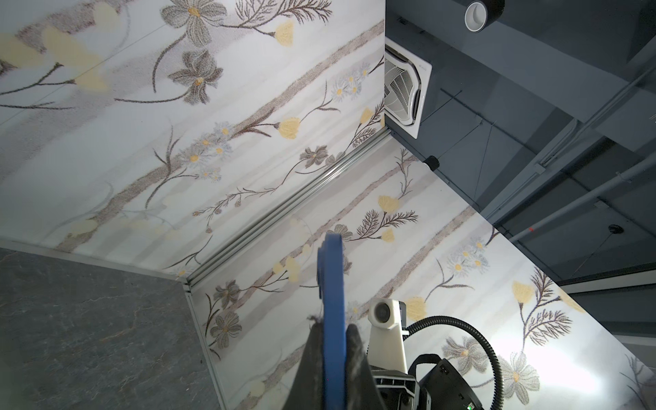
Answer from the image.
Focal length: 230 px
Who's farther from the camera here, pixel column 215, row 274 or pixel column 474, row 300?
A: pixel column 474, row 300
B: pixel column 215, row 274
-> B
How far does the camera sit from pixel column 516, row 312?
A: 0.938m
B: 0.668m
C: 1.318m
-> B
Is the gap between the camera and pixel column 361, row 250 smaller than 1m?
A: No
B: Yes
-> B
